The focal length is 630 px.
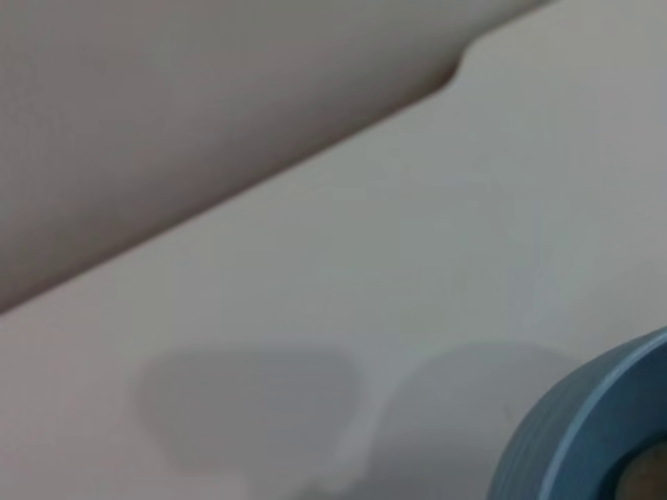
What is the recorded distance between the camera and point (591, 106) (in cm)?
41.8

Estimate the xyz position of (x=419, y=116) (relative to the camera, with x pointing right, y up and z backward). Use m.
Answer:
(0.059, 0.087, -0.406)

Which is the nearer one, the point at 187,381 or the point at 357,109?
the point at 187,381

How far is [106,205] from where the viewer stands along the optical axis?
13.86 inches

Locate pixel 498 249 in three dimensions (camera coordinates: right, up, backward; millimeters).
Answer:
(95, 2, -351)

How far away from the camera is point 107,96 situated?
302 mm

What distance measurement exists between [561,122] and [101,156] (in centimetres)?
27.9

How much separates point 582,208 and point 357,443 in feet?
0.63

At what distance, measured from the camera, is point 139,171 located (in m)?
0.35

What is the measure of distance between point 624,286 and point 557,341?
0.05 meters

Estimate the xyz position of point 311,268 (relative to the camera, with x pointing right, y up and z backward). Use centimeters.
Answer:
(-0.8, -0.8, -34.0)

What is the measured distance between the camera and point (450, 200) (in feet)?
1.21

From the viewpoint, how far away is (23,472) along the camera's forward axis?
10.86 inches

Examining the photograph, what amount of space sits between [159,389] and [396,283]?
130 mm

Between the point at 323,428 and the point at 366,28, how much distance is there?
0.23 m

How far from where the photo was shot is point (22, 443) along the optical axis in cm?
28.3

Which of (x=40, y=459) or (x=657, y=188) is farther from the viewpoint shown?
(x=657, y=188)

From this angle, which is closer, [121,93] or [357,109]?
[121,93]

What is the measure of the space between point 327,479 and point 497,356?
0.10m

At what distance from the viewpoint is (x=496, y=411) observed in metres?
0.30

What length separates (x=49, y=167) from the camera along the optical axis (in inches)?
12.31
